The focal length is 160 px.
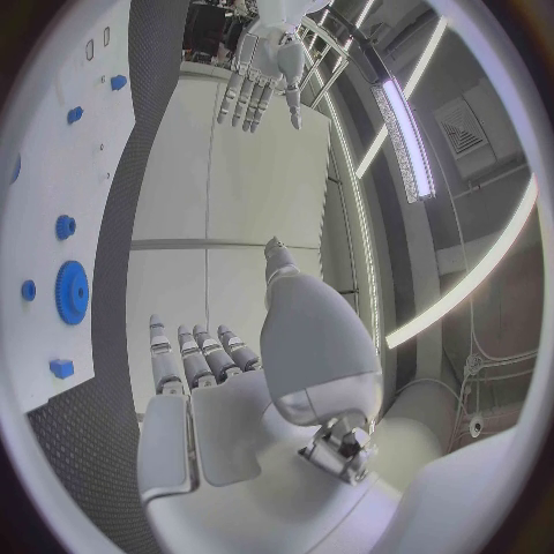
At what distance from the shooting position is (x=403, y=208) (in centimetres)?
161.6

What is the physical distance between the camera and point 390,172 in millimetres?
1694

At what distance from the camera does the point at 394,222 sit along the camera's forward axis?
1723 mm

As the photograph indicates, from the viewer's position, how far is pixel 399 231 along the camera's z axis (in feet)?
5.482

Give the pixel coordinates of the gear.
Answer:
(73, 292)

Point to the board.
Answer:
(58, 196)
